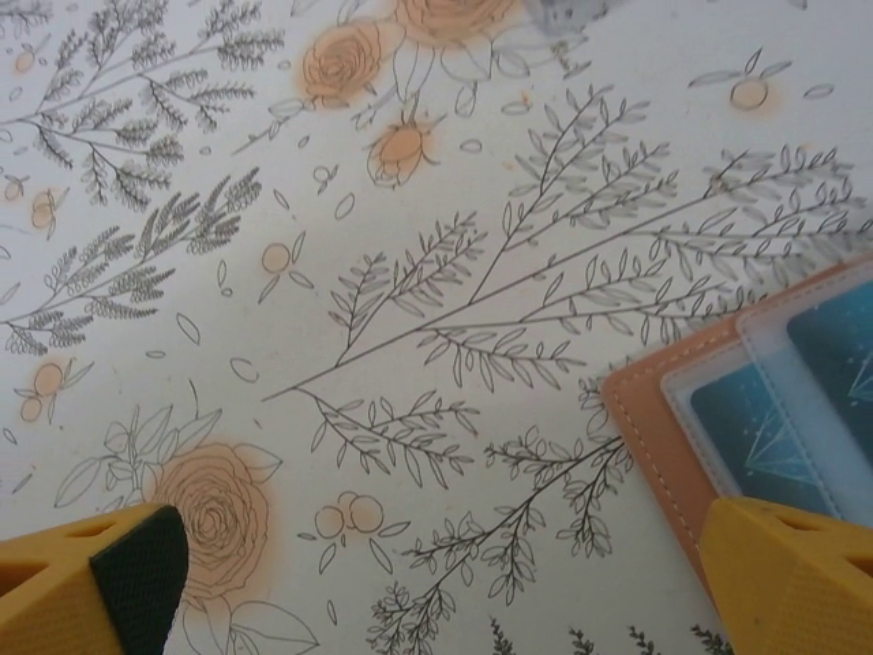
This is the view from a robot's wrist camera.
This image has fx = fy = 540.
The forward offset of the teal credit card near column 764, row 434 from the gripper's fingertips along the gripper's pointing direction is 23 millimeters.
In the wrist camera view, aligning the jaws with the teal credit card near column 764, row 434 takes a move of 68 millimeters to the right and 3 millimeters up.
